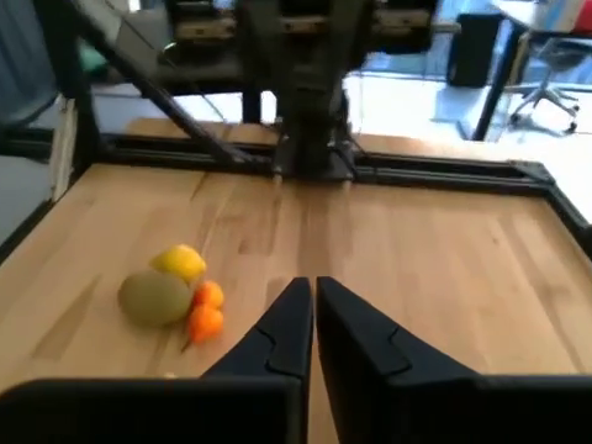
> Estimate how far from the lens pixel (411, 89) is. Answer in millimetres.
3251
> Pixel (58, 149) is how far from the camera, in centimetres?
56.8
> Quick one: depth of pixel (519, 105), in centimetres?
304.6
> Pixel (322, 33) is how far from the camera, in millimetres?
267
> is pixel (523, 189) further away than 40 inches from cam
Nope.
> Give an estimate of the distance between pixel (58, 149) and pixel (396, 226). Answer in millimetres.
499
